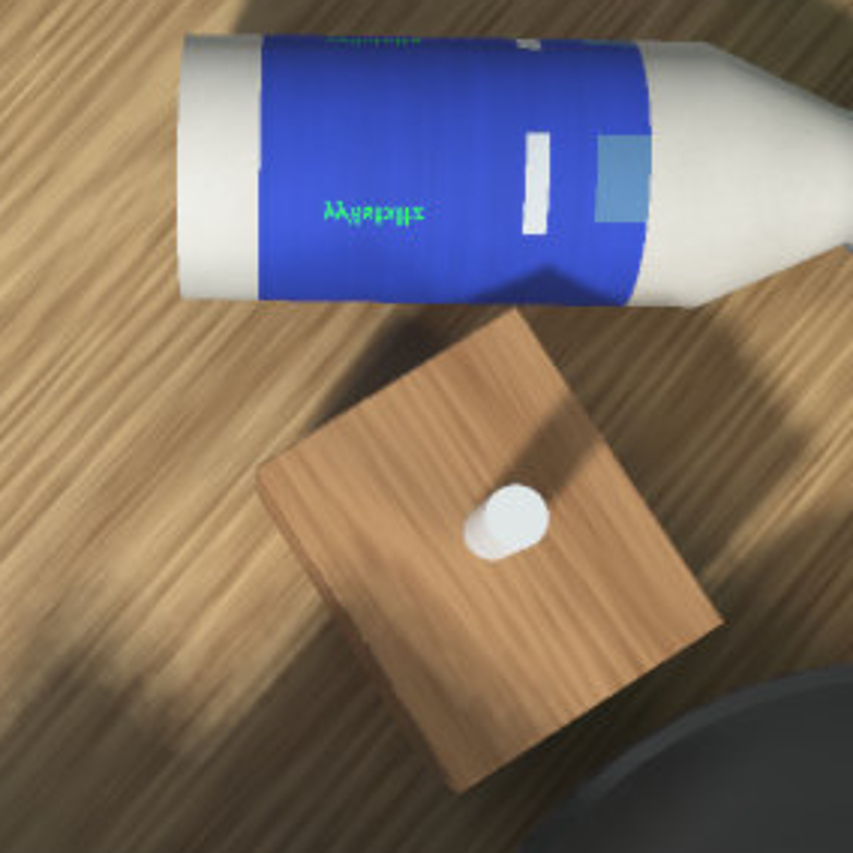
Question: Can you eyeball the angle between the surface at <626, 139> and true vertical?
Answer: 89 degrees

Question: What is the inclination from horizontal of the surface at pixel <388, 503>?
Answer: 0 degrees

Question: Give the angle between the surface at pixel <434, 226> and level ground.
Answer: 39 degrees

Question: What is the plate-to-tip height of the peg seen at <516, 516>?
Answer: 0.033m

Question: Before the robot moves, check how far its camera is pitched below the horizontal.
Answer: 81 degrees

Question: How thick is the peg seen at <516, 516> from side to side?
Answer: 0.010m

